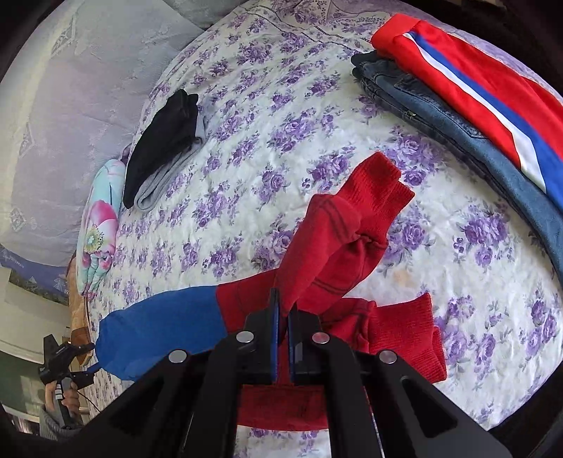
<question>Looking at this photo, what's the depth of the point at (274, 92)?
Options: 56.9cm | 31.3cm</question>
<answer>31.3cm</answer>
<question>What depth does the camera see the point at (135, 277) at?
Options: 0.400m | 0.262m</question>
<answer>0.400m</answer>
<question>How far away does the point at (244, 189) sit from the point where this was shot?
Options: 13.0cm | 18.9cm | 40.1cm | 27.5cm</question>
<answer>27.5cm</answer>
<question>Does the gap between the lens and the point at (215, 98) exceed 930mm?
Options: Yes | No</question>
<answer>No</answer>
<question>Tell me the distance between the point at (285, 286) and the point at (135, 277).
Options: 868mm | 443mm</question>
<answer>443mm</answer>
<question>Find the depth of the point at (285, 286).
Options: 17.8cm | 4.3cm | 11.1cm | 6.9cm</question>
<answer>11.1cm</answer>
